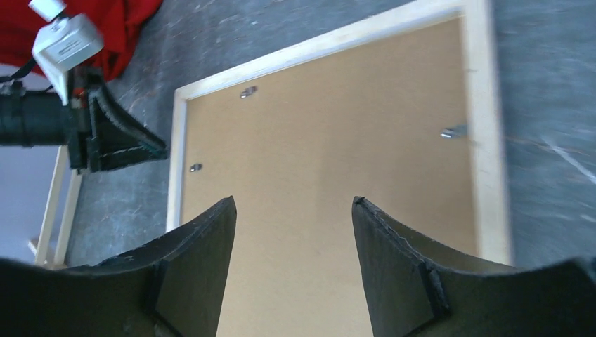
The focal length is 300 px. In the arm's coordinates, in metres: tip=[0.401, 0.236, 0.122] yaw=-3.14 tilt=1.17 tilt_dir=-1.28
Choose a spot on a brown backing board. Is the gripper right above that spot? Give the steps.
Brown backing board: pixel (329, 138)
Spot straight below the gripper: (372, 212)
Error right in the picture ≈ -0.035 m
Error up in the picture ≈ 0.065 m
Picture right, in the arm's axes = (cos(yaw), sin(yaw)) = (cos(-3.14), sin(-3.14)) = (-1.000, -0.002)
Picture up, in the arm's axes = (-sin(yaw), cos(yaw)) = (0.002, -1.000)
Move = error right * picture right + error up * picture up = -0.035 * (-1.000, -0.002) + 0.065 * (0.002, -1.000) = (0.035, -0.065) m
Target = tip + move = (0.401, 0.236) + (0.035, -0.065) = (0.436, 0.171) m
Length of the move = sqrt(0.035^2 + (-0.065)^2) = 0.074 m
Lined up (within 0.02 m)? 0.074 >= 0.02, so no
